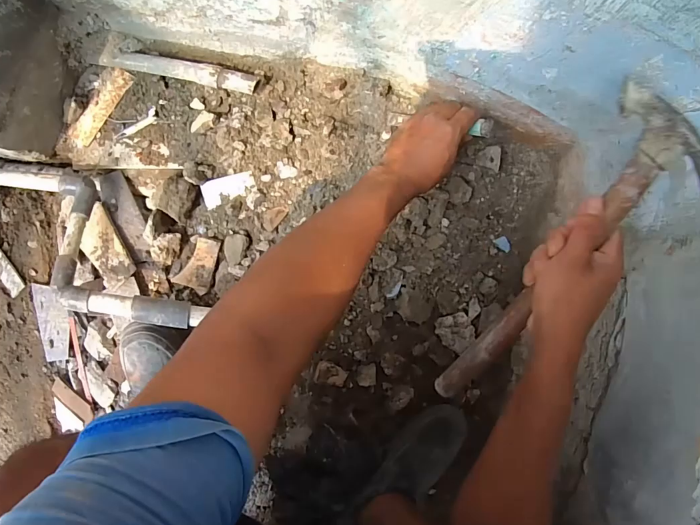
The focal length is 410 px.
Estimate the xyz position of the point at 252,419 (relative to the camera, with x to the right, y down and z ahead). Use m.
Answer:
(-0.062, 0.099, 0.242)

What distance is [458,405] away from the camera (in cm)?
58.8

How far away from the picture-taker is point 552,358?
277mm

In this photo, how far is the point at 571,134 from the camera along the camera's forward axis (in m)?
0.459

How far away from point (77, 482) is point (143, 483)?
33 millimetres

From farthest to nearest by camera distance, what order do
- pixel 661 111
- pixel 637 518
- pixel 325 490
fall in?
pixel 325 490
pixel 637 518
pixel 661 111

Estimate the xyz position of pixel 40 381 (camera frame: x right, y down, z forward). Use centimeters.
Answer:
(-56.1, 19.9, 56.3)

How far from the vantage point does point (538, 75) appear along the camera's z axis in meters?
0.360

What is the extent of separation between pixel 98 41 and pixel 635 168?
0.669 m

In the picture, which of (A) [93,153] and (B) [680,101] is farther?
(A) [93,153]

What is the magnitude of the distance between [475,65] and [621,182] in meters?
0.215

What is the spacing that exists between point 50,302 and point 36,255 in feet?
0.302

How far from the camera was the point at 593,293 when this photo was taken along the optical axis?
0.266 metres

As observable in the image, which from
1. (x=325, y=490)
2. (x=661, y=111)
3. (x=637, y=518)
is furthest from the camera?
(x=325, y=490)

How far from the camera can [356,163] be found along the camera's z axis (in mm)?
544

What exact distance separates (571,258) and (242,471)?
0.865 feet

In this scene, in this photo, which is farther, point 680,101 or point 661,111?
point 680,101

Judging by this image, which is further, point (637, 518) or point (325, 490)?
point (325, 490)

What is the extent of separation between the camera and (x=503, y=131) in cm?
53.3

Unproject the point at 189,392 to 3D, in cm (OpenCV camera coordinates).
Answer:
(-9.6, 7.6, 22.4)

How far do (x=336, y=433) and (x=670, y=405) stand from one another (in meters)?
0.430

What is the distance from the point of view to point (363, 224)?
0.355 m

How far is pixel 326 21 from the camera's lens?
0.385 m
